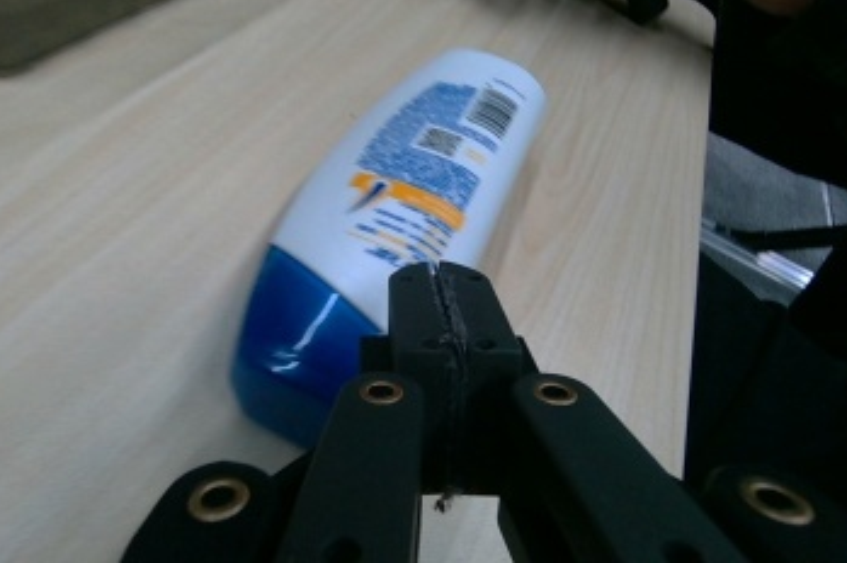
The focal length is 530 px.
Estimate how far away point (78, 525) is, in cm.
11.8
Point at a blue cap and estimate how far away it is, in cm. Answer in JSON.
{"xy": [297, 357], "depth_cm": 11.9}
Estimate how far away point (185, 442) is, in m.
0.13
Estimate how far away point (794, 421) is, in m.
0.29
